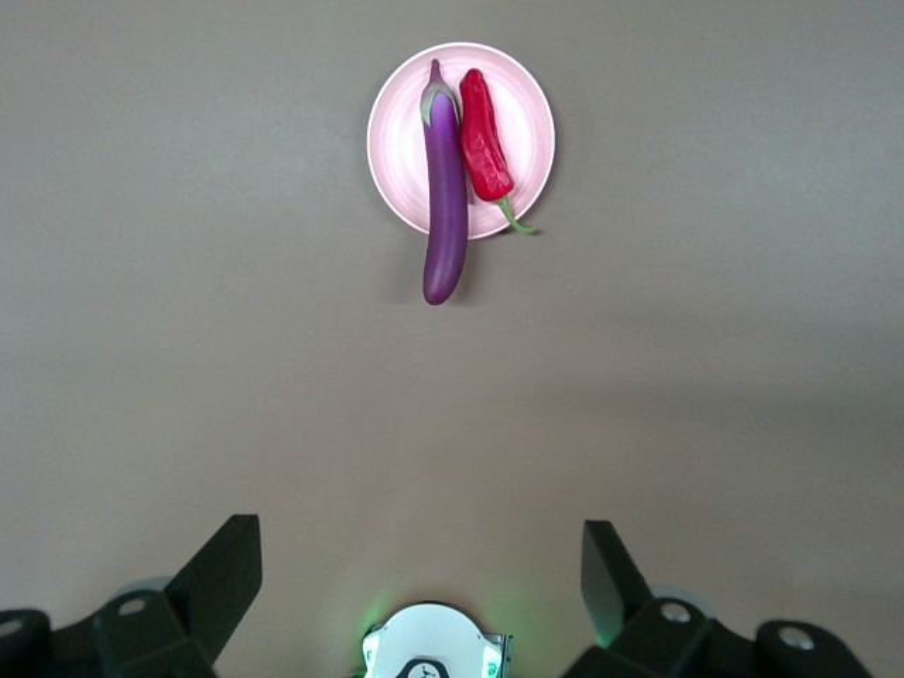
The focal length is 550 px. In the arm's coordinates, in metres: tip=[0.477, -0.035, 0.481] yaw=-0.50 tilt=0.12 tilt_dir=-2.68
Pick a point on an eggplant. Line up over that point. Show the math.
Eggplant: at (447, 197)
Going straight down, the gripper lands at: (476, 320)
Error right in the image ≈ -0.026 m
Error up in the image ≈ 0.136 m
Image right, in the arm's axes = (cos(yaw), sin(yaw)) = (cos(-0.50), sin(-0.50)) = (0.878, -0.479)
Image up, in the arm's axes = (-sin(yaw), cos(yaw)) = (0.479, 0.878)
Move = error right * image right + error up * image up = -0.026 * (0.878, -0.479) + 0.136 * (0.479, 0.878) = (0.042, 0.132) m
Target = tip + move = (0.477, -0.035) + (0.042, 0.132) = (0.519, 0.097) m
Length of the move = sqrt(0.042^2 + 0.132^2) = 0.139 m
Lined up before the move (within 0.02 m)? 0.139 >= 0.02, so no
